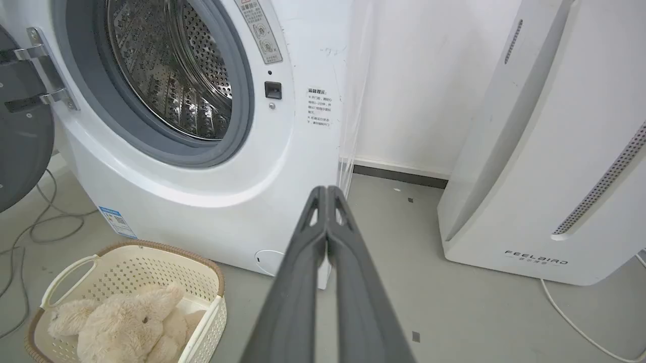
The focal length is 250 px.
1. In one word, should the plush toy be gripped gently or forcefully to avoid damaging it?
Gently
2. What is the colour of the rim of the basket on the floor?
The rim of the basket is brown.
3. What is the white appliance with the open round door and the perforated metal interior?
A front-loading washing machine
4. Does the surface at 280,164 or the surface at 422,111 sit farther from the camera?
the surface at 422,111
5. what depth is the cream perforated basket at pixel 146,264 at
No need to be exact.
22 inches
